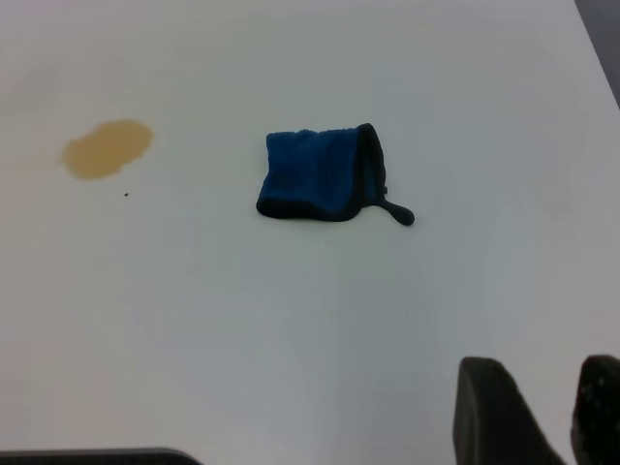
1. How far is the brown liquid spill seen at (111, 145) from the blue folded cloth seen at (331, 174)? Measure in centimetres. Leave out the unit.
23.6
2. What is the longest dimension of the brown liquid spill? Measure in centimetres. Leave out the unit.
9.1
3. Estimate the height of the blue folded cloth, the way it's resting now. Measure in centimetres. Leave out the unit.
2.1
